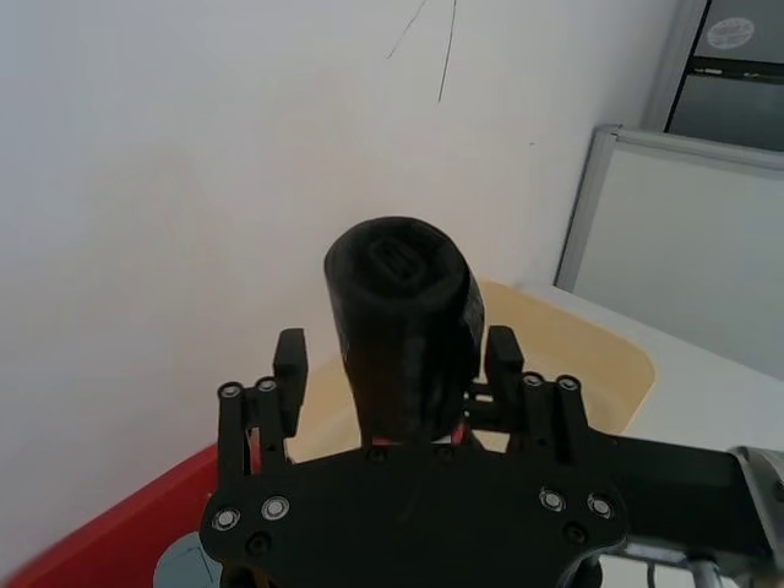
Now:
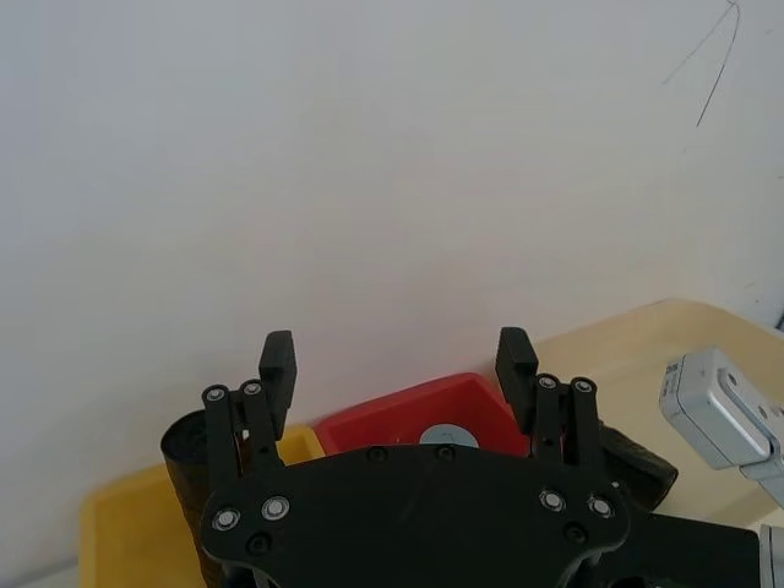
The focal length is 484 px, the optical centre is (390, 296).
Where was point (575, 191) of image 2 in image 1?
[311, 195]
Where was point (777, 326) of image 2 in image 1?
[554, 282]
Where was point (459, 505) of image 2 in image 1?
on the gripper
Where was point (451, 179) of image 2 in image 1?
[112, 209]
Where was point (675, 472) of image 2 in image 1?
hidden
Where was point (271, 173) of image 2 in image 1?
out of view
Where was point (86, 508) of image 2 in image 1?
out of view
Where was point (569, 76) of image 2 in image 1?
[258, 52]
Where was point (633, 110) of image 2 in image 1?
[361, 91]
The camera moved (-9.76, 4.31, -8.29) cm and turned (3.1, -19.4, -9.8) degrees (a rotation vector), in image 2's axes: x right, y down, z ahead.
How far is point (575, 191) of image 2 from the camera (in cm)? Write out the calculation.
In image 1: (311, 195)
Lens distortion: small
Without the rotation = (311, 195) rotated by (-3.1, 19.4, 9.8) degrees = (492, 224)
Disparity in x = 492 - 575 = -83 px
Pixels from centre = 492 - 390 = 102 px
Depth = (focal length · move right - pixels from centre · move ahead) / disparity = (484 · (-9.76) - 102 · (-8.29)) / (-83) = (-4723.84 - (-845.58)) / (-83) = -3878.26 / (-83) = 46.7 cm
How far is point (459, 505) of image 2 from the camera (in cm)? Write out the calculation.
In image 1: it moves with the camera, so can't triangulate
Depth by eye ≈ 10.3 cm
